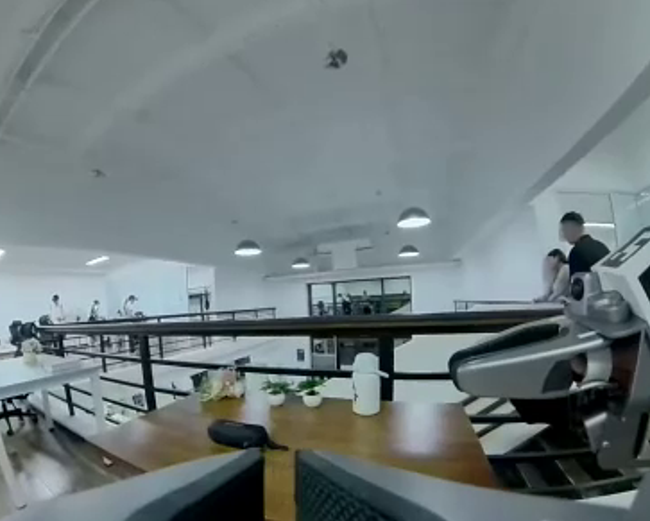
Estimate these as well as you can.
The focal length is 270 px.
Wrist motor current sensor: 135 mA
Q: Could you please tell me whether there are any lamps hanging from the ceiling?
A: Yes, several dome-shaped lamps are hanging from the ceiling.
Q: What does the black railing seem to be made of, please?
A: Painted metal
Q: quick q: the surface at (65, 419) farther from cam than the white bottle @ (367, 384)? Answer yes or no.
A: yes
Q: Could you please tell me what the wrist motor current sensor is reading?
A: The wrist motor current sensor is reading 135 mA.
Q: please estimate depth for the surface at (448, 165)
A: 415 cm
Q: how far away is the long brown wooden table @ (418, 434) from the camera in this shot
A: 58 cm
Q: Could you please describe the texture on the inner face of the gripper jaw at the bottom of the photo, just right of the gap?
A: It has a dark, textured surface with a fine, grid-like pattern.
